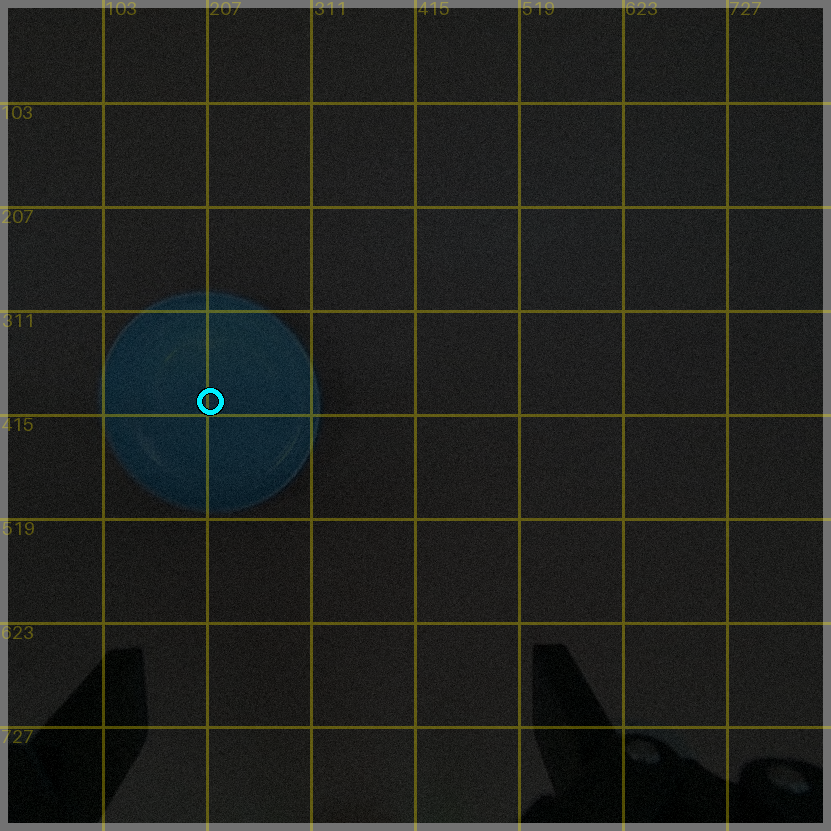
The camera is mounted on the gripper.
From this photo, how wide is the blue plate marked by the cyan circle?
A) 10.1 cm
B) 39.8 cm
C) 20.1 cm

C

